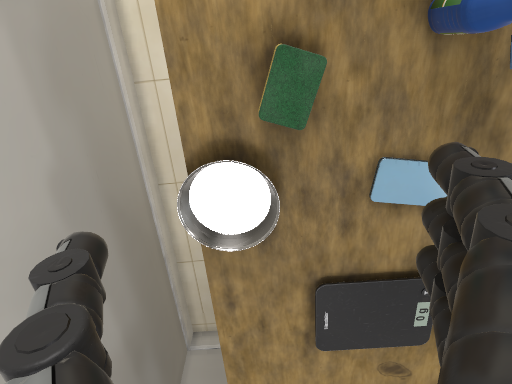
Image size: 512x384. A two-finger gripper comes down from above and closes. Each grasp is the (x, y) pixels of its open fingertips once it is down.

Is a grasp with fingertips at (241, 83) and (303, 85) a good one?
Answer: No

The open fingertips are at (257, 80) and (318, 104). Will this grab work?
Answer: Yes

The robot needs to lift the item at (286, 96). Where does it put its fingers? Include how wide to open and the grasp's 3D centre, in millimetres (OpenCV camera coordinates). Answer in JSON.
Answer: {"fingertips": [[258, 78], [320, 96]], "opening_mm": 87, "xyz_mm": [45, -139, 426]}

